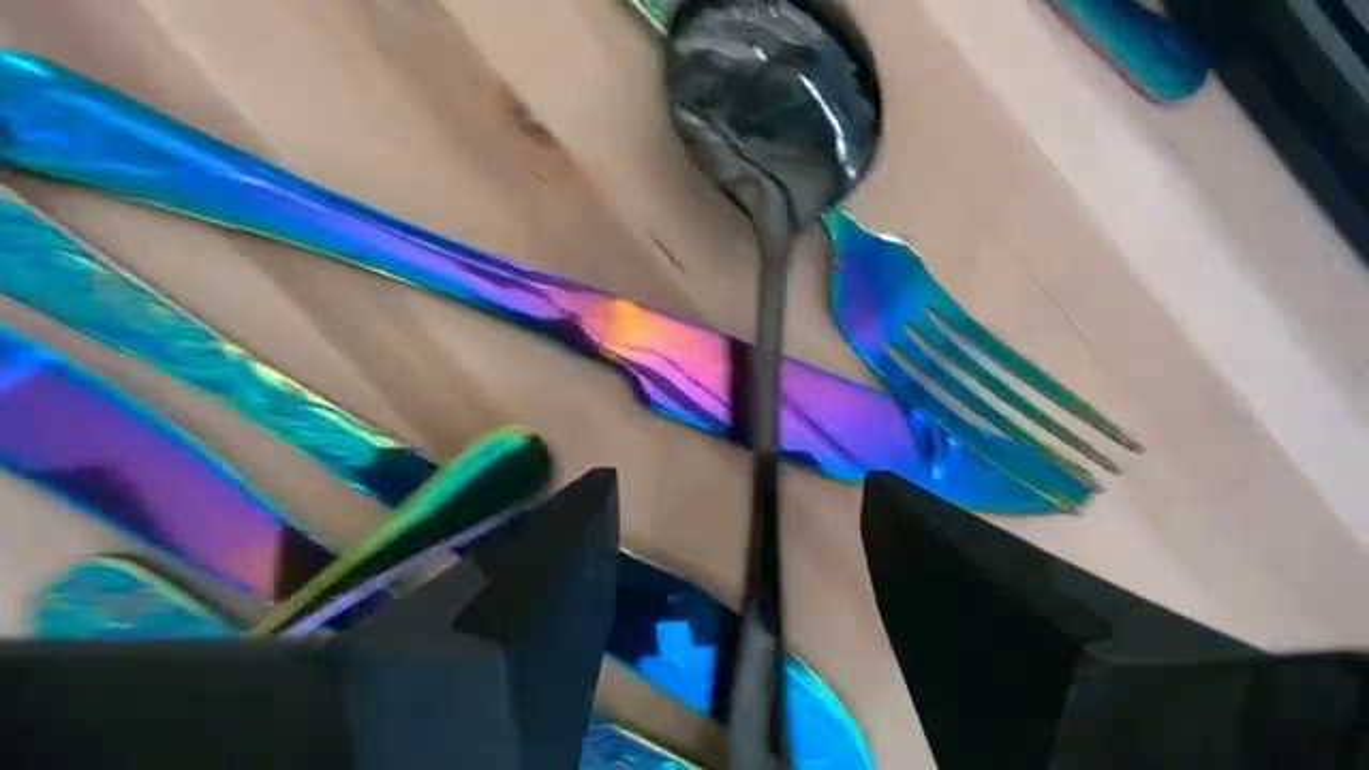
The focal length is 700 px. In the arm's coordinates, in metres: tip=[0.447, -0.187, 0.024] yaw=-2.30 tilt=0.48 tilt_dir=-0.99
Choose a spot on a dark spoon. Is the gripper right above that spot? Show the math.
Dark spoon: at (773, 97)
Going straight down, the gripper lands at: (710, 487)
Error right in the picture ≈ 0.010 m
Error up in the picture ≈ 0.077 m
Picture right, in the arm's axes = (cos(yaw), sin(yaw)) = (cos(-2.30), sin(-2.30)) = (-0.666, -0.746)
Picture up, in the arm's axes = (-sin(yaw), cos(yaw)) = (0.746, -0.666)
Move = error right × picture right + error up × picture up = 0.010 × (-0.666, -0.746) + 0.077 × (0.746, -0.666) = (0.051, -0.059) m
Goal = tip + move = (0.447, -0.187) + (0.051, -0.059) = (0.498, -0.246) m
Distance to move = √(0.051² + (-0.059)²) = 0.078 m
Lined up (within 0.02 m)? 0.078 ≥ 0.02, so no
